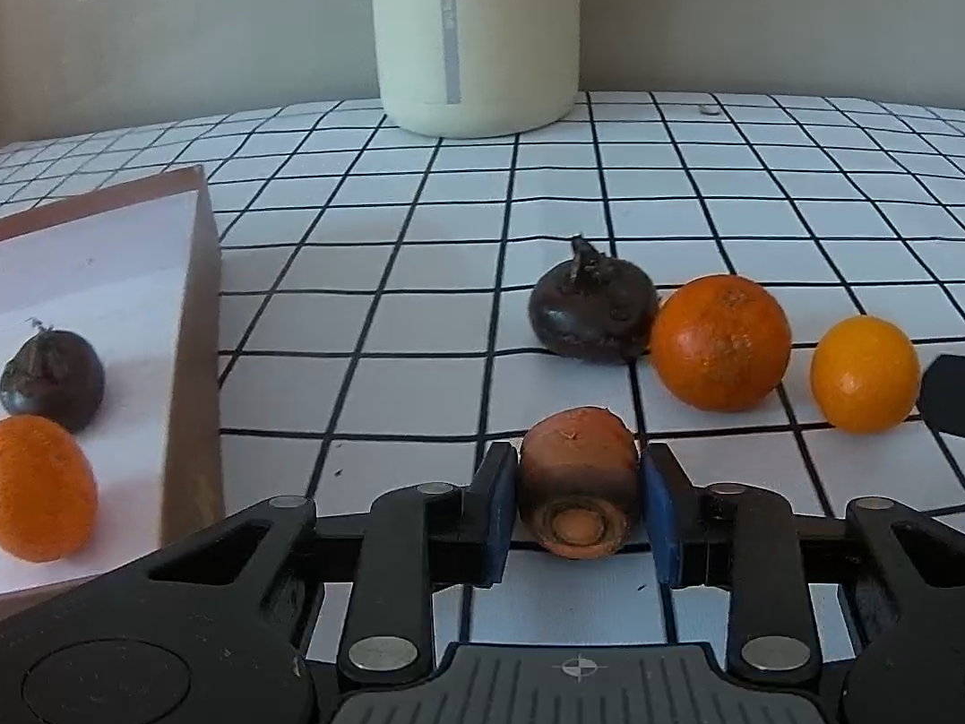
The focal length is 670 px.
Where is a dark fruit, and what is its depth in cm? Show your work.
Pixel: (592, 308)
Endpoints: (569, 357), (620, 259)
Span in the image = sqrt((620 - 569)**2 + (357 - 259)**2) = 110 px
Actual span ~ 3.6 cm
Distance = focal length * actual span / span in the image = 670 * 3.6 / 110 = 21.9 cm
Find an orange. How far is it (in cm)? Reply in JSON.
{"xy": [866, 361], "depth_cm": 17.9}
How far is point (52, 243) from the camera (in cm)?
23.0
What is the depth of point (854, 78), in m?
0.50
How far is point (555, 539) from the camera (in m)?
0.14
